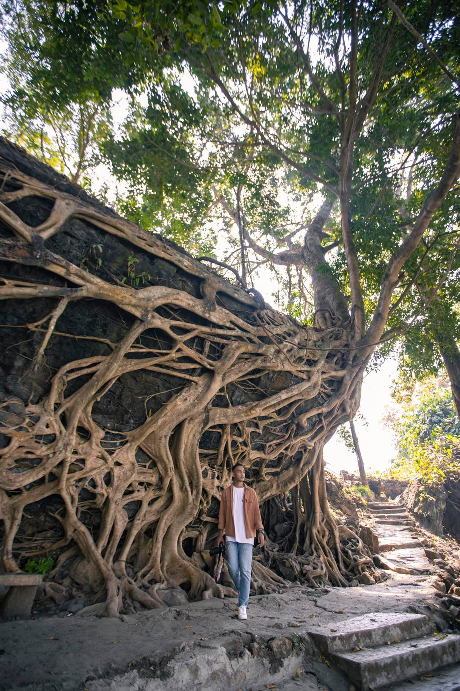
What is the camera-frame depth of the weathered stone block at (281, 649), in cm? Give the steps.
Edge pixels: (267, 646), (292, 646)
True size across the line of sight ≈ 16.5 cm
Size in the image = 292 - 267 = 25 px
Focal length ≈ 370 px
Depth = focal length · true size / size in the image = 370 · 16.5 / 25 = 244.2 cm
